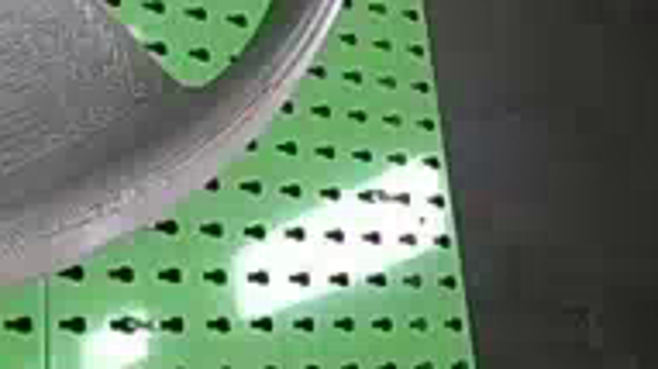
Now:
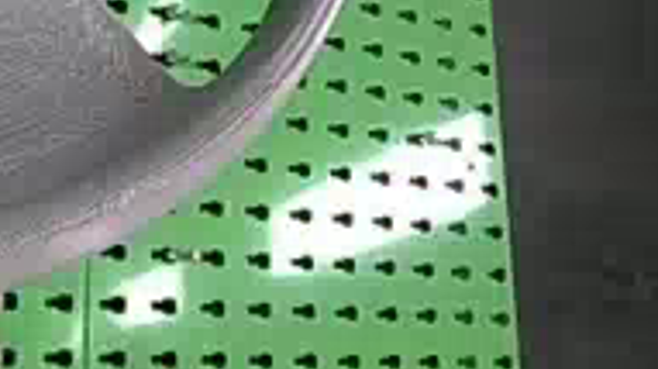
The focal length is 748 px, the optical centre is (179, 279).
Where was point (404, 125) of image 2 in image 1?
[355, 183]
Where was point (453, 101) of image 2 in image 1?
[400, 157]
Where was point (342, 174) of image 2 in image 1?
[297, 234]
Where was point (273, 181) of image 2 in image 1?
[230, 245]
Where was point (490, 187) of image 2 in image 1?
[442, 239]
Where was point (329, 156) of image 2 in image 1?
[283, 217]
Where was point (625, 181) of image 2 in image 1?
[570, 223]
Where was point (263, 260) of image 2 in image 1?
[223, 324]
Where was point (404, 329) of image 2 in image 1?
out of view
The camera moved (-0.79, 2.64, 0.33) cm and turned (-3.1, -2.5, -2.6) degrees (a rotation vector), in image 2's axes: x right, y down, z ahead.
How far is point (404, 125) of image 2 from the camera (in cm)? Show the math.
Match in image 1: (355, 183)
Lens distortion: small
With the camera's turn undone = (355, 183) rotated by (3.1, 2.5, 2.6) degrees = (397, 149)
Parallax in y = 149 - 125 = 24 px
Pixels from centre = 149 - 279 = -130 px
Depth = (focal length · move down - pixels from centre · move ahead) / parallax = (748 · 2.64 - (-130) · 0.33) / 24 = (1974.72 - (-42.9)) / 24 = 2017.62 / 24 = 84.1 cm
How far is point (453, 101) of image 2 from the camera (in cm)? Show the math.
Match in image 1: (400, 157)
Lens distortion: small
With the camera's turn undone = (400, 157) rotated by (3.1, 2.5, 2.6) degrees = (445, 124)
Parallax in y = 124 - 101 = 23 px
Pixels from centre = 124 - 279 = -155 px
Depth = (focal length · move down - pixels from centre · move ahead) / parallax = (748 · 2.64 - (-155) · 0.33) / 23 = (1974.72 - (-51.15)) / 23 = 2025.87 / 23 = 88.1 cm
